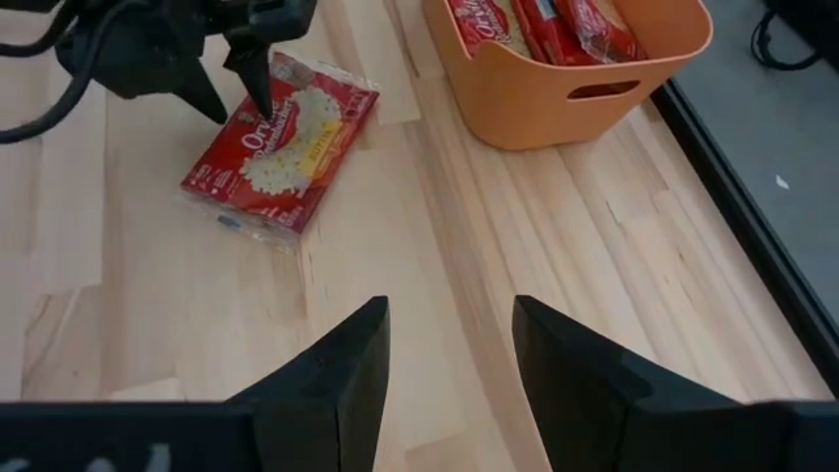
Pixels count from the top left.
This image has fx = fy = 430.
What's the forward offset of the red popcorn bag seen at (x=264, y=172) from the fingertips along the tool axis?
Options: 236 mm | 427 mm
236 mm
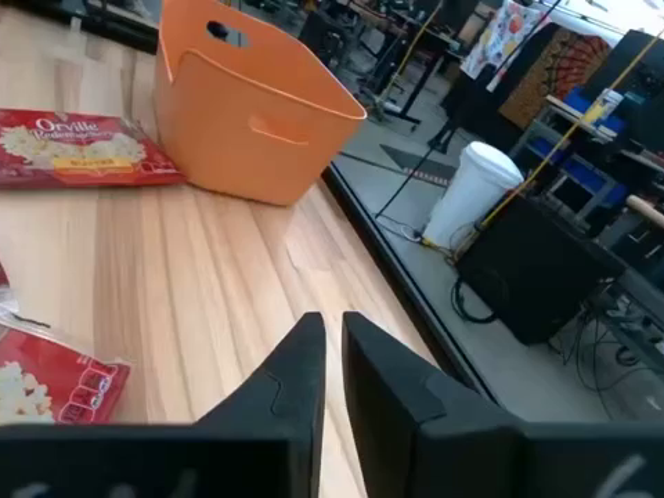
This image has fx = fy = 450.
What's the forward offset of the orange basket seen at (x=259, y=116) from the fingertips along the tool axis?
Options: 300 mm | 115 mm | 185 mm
300 mm
